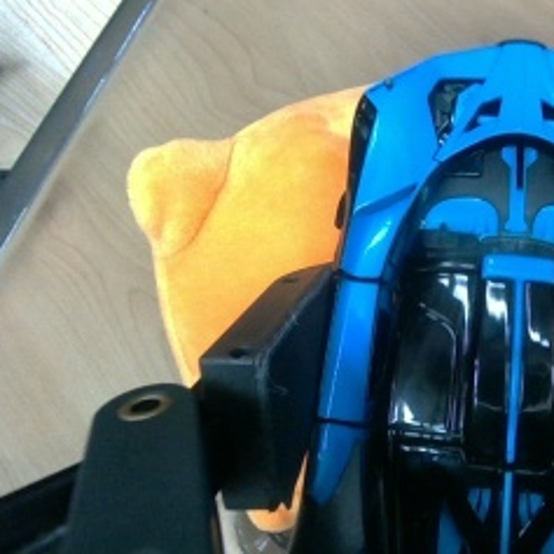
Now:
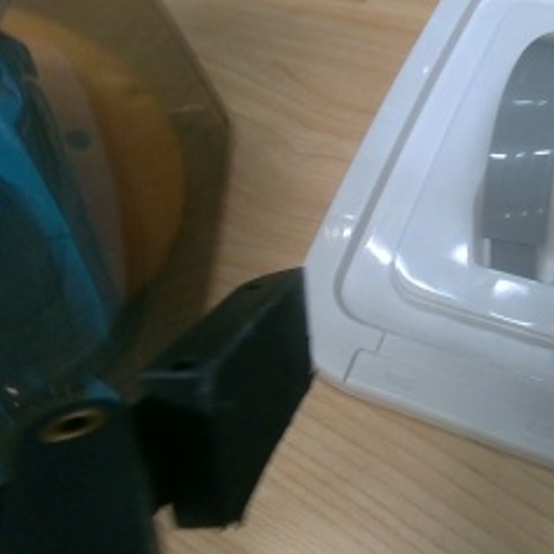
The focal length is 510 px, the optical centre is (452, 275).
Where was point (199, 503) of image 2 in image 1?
on the gripper
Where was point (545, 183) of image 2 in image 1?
out of view
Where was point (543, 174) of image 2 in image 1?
out of view
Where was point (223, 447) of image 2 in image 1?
on the gripper
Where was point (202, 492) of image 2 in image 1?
on the gripper
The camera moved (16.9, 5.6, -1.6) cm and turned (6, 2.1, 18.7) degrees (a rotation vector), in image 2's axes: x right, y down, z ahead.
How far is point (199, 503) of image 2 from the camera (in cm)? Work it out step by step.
Match in image 1: it moves with the camera, so can't triangulate
Depth ≈ 6.8 cm
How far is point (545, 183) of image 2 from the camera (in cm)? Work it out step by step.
Match in image 1: out of view, so can't triangulate
Depth ≈ 17.9 cm
